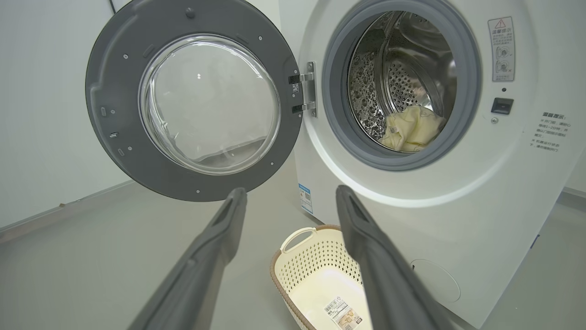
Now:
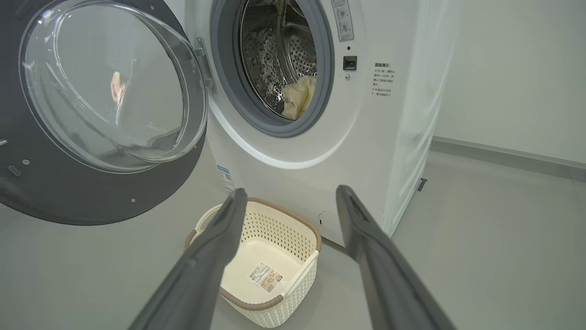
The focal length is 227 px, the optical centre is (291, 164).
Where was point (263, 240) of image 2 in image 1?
[340, 272]
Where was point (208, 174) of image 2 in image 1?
[282, 187]
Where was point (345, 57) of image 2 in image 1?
[496, 99]
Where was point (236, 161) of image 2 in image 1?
[321, 182]
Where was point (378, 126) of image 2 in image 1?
[530, 182]
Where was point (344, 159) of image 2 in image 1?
[468, 208]
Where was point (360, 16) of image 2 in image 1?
[533, 57]
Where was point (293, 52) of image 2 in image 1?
[392, 76]
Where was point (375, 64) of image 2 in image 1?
[544, 113]
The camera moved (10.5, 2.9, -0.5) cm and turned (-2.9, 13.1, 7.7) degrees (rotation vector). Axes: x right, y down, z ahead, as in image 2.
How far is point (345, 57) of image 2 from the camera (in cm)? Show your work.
Same point in image 1: (496, 99)
Lens distortion: too large to triangulate
Depth ≈ 34.6 cm
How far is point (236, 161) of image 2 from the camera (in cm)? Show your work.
Same point in image 1: (321, 182)
Lens distortion: small
Corrected for the turn = (321, 182) rotated by (2.9, -13.1, -7.7) degrees = (270, 170)
Parallax in x = 270 - 236 = 34 px
Pixels from centre = 270 - 291 = -21 px
Depth = (focal length * move right - pixels from centre * move ahead) / parallax = (227 * 10.5 - (-21) * (-0.5)) / 34 = (2383.5 - 10.5) / 34 = 2373 / 34 = 69.8 cm
